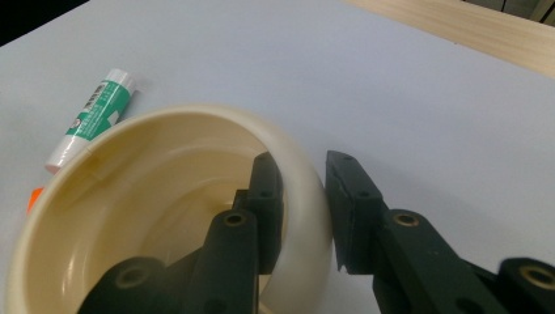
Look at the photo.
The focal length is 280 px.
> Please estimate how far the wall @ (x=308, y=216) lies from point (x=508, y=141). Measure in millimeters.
approximately 193 millimeters
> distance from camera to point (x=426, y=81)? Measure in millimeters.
approximately 227 millimeters
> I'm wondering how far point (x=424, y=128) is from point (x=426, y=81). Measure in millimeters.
approximately 48 millimeters
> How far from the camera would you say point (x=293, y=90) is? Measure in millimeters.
approximately 236 millimeters
